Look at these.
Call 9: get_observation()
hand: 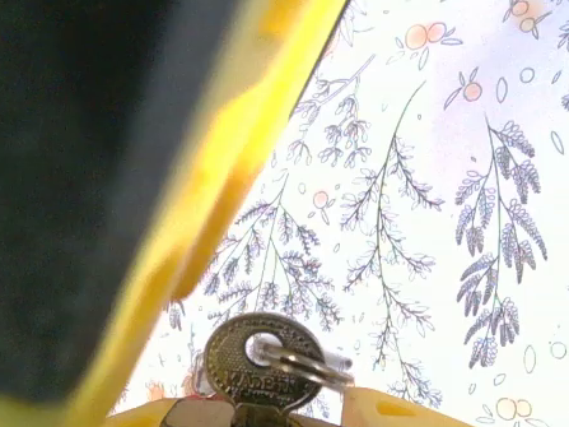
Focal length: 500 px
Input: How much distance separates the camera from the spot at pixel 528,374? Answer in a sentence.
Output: Seen from the camera, the spot at pixel 528,374 lies at a depth of 20.6cm.
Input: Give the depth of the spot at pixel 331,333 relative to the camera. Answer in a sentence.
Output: From the viewpoint of this photo, the spot at pixel 331,333 is 25.5cm away.
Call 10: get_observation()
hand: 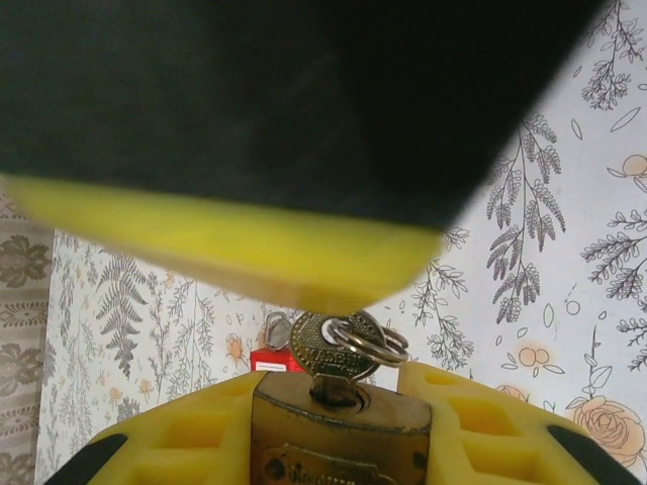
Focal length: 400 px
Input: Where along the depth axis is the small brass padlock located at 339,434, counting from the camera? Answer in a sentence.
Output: The depth at the small brass padlock located at 339,434 is 6.0cm.
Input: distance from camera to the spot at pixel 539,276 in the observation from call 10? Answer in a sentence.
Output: The depth of the spot at pixel 539,276 in the observation from call 10 is 19.3cm.
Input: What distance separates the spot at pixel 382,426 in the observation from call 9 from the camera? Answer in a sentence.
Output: The spot at pixel 382,426 in the observation from call 9 appears at a camera distance of 7.5cm.
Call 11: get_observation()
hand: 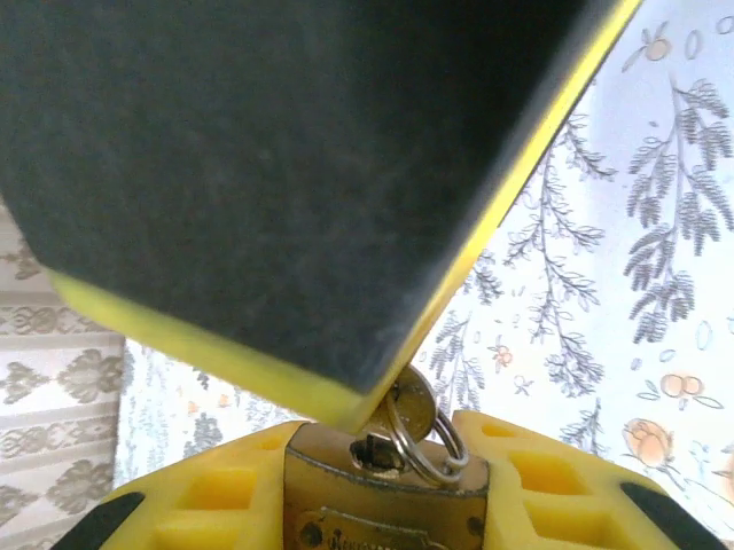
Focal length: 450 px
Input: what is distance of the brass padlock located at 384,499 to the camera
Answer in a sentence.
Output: The depth at the brass padlock located at 384,499 is 5.9cm.
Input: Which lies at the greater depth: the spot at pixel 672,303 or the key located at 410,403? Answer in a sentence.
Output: In terms of distance to the camera, between the spot at pixel 672,303 and the key located at 410,403 the larger belongs to the spot at pixel 672,303.
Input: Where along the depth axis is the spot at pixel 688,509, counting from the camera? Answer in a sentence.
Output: The spot at pixel 688,509 is at a depth of 17.2cm.
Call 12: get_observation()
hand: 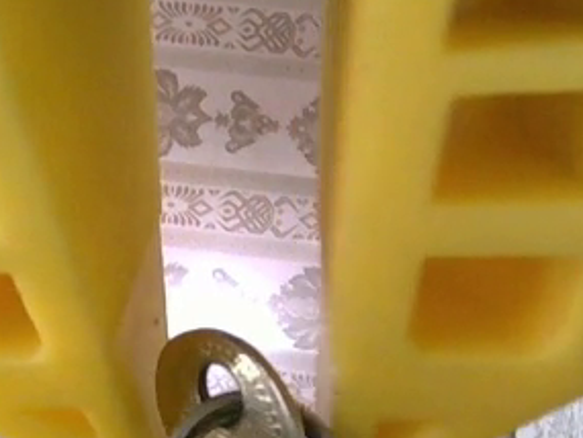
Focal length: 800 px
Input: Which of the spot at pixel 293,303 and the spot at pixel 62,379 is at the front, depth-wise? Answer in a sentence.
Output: Checking the spot at pixel 293,303 against the spot at pixel 62,379, the one with less depth is the spot at pixel 62,379.
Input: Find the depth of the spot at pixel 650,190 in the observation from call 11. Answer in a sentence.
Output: The depth of the spot at pixel 650,190 in the observation from call 11 is 18.6cm.
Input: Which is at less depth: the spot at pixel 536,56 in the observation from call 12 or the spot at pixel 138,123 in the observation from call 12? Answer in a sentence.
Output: Checking the spot at pixel 536,56 in the observation from call 12 against the spot at pixel 138,123 in the observation from call 12, the one with less depth is the spot at pixel 536,56 in the observation from call 12.
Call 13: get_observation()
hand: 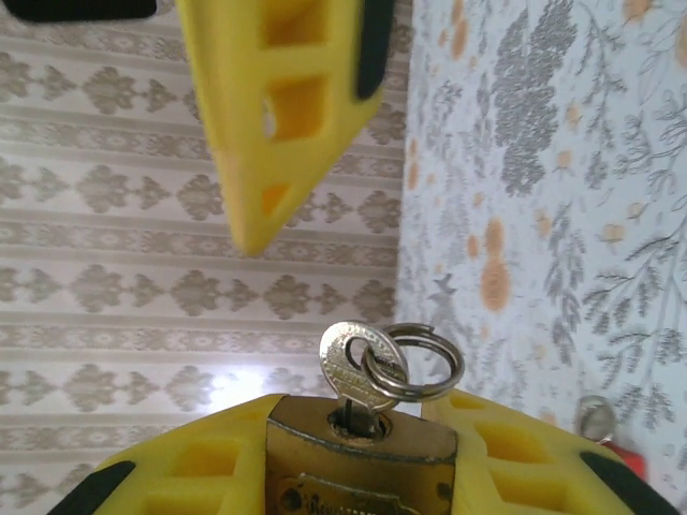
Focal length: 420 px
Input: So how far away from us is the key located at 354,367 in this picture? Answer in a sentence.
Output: The key located at 354,367 has a depth from the camera of 7.3cm.
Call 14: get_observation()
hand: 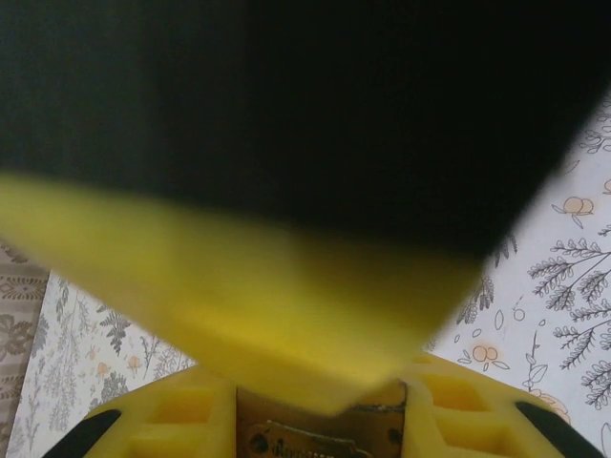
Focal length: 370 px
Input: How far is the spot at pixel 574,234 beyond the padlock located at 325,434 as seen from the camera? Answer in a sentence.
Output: Relative to the camera, the spot at pixel 574,234 is deeper than the padlock located at 325,434 by 14.4cm.
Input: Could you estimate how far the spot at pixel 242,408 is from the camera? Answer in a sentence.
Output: The spot at pixel 242,408 sits 6.6cm from the camera.
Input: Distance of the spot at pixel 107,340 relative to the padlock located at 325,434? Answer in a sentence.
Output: The padlock located at 325,434 and the spot at pixel 107,340 sit about 43.6cm from each other.
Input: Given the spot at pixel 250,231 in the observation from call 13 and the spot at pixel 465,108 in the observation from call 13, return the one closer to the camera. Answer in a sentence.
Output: Of the spot at pixel 250,231 in the observation from call 13 and the spot at pixel 465,108 in the observation from call 13, the camera is closer to the spot at pixel 250,231 in the observation from call 13.
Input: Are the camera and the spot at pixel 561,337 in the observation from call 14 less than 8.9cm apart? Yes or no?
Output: no
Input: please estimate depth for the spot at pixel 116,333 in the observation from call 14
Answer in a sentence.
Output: The depth of the spot at pixel 116,333 in the observation from call 14 is 41.2cm.
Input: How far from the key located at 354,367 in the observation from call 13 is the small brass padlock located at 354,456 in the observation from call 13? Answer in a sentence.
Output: The Euclidean distance from the small brass padlock located at 354,456 in the observation from call 13 to the key located at 354,367 in the observation from call 13 measures 1.6cm.
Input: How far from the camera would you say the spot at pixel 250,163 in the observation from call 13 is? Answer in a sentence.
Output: The spot at pixel 250,163 in the observation from call 13 has a depth from the camera of 6.7cm.
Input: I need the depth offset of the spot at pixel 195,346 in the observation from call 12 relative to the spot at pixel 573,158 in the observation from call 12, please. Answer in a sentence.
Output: Measured from the camera, the spot at pixel 195,346 in the observation from call 12 sits behind the spot at pixel 573,158 in the observation from call 12 by 2.2cm.
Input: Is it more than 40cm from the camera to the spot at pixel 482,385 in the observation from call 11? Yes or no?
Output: no
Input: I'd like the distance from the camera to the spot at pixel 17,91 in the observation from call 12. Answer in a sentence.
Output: From where the picture was taken, the spot at pixel 17,91 in the observation from call 12 is about 4.0cm away.
